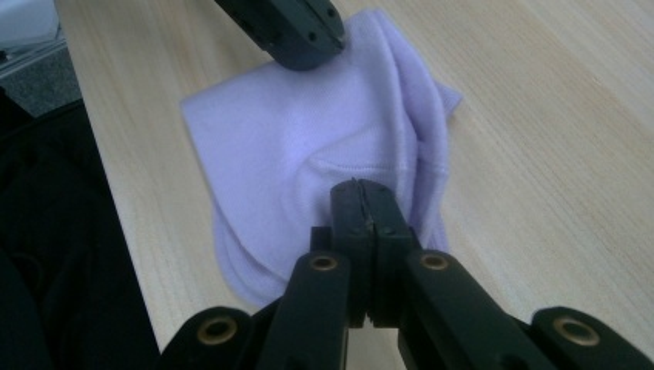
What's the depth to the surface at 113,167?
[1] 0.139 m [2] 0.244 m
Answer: [1] 0.139 m
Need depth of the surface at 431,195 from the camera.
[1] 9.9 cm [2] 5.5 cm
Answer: [1] 9.9 cm
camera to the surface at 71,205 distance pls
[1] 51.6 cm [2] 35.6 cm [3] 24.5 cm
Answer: [3] 24.5 cm
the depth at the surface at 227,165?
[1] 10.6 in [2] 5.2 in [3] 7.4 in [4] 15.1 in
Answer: [2] 5.2 in
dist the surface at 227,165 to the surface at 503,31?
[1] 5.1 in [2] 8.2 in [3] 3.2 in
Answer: [1] 5.1 in
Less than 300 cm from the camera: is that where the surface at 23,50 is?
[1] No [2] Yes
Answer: [2] Yes
